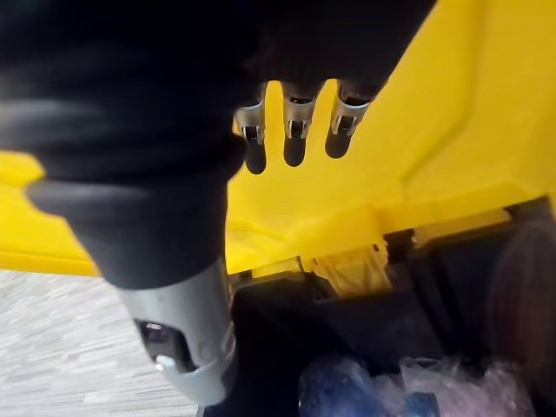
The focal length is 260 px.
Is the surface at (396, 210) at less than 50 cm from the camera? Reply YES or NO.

YES

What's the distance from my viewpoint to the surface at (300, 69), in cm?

6 cm

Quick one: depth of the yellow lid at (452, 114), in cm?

20 cm

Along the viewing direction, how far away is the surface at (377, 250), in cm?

27 cm

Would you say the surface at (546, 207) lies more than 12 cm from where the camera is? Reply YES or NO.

YES

